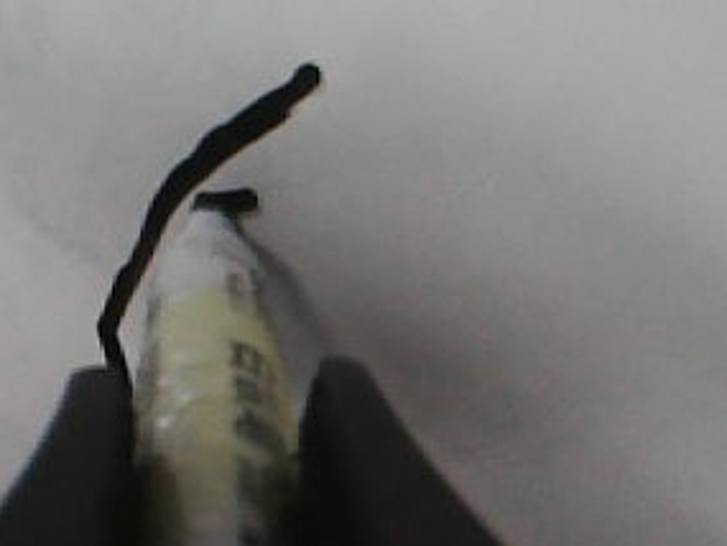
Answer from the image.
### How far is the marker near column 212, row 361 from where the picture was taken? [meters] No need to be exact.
0.11 meters.

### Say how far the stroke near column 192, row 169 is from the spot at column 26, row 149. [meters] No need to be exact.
0.03 meters.

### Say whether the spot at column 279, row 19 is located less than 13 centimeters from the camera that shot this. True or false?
False.

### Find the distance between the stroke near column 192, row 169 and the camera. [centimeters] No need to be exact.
19 centimeters.

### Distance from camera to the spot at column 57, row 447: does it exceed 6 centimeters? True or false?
True.

